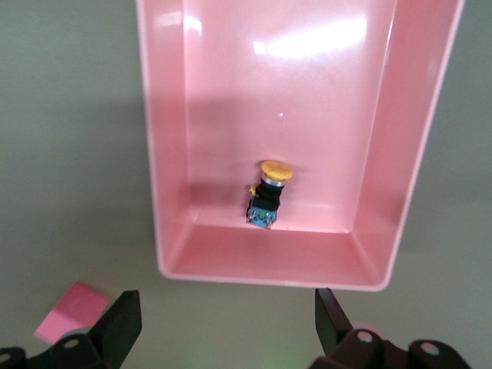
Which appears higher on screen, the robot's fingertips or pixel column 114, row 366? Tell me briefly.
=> The robot's fingertips are higher in the image.
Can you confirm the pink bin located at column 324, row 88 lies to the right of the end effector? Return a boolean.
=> True
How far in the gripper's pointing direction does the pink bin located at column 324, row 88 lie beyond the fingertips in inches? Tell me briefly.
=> Approx. 7.3 inches.
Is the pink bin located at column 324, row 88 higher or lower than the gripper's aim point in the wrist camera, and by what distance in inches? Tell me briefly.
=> 5.8 inches up in the tool frame.
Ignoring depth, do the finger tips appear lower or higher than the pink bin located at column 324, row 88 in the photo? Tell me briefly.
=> In the photo, the finger tips appear lower than the pink bin located at column 324, row 88.
